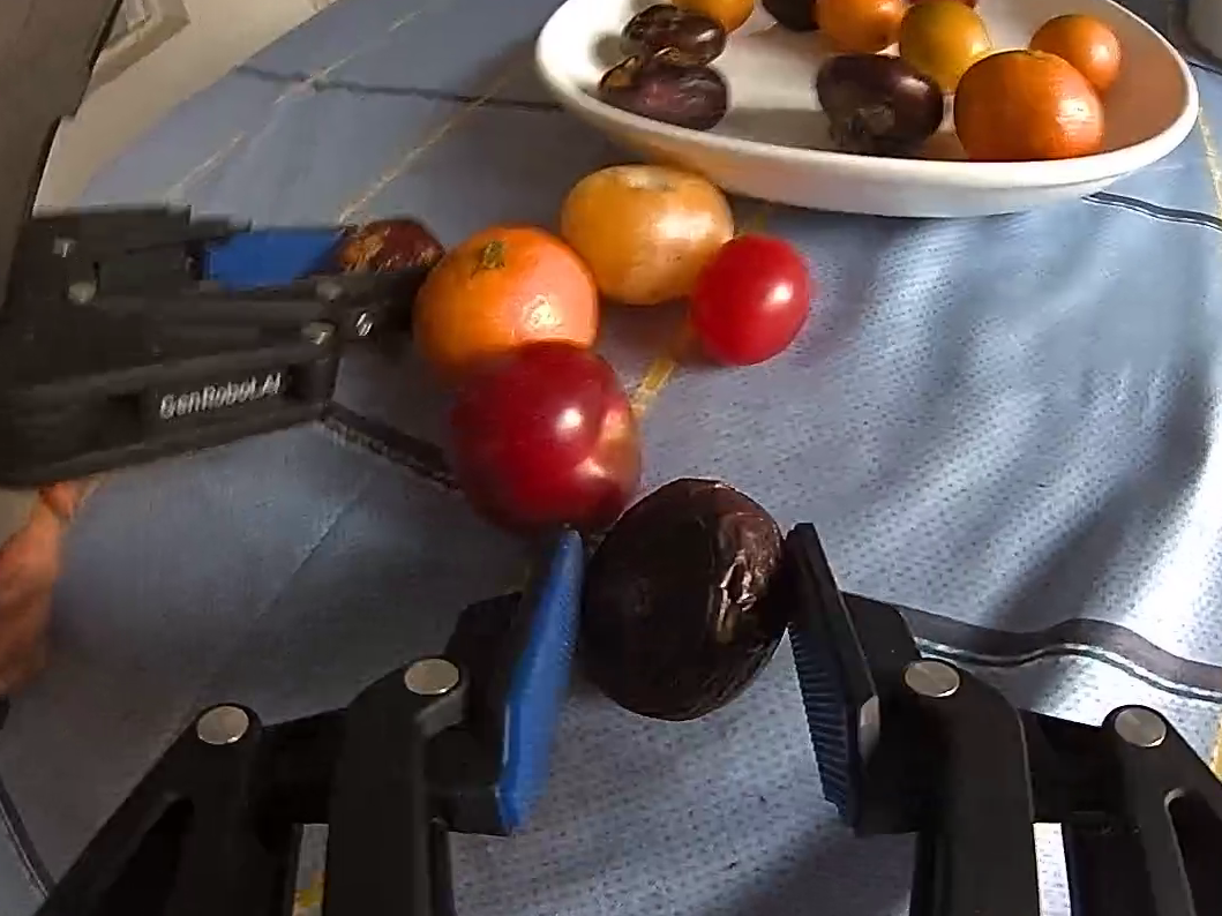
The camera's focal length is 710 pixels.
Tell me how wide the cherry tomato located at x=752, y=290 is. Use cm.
That'd be about 2.8 cm.
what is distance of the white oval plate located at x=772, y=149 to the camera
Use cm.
Around 16.9 cm.
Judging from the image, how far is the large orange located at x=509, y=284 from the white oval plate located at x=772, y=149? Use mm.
Best guess: 72 mm.
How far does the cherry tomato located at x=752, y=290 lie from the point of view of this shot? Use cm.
Roughly 16.1 cm from the viewpoint.
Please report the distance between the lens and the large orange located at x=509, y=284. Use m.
The large orange located at x=509, y=284 sits about 0.155 m away.
